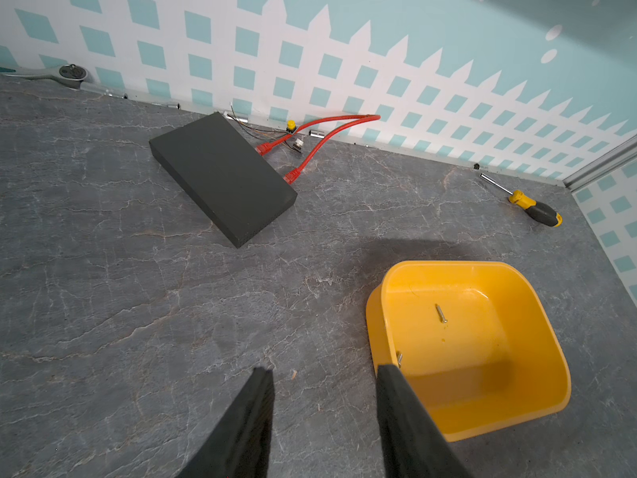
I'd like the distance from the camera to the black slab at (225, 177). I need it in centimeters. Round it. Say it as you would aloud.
Thirty-three centimetres.
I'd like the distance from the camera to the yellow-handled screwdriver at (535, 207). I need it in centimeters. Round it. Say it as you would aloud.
Fifty-three centimetres.
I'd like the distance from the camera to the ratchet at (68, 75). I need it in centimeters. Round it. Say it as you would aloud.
Thirty-five centimetres.
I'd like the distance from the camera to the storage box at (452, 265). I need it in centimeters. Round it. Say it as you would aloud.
Thirty-four centimetres.
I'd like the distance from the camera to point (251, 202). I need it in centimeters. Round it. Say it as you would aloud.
Thirty-two centimetres.
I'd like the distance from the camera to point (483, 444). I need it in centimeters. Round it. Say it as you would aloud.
Thirty-two centimetres.
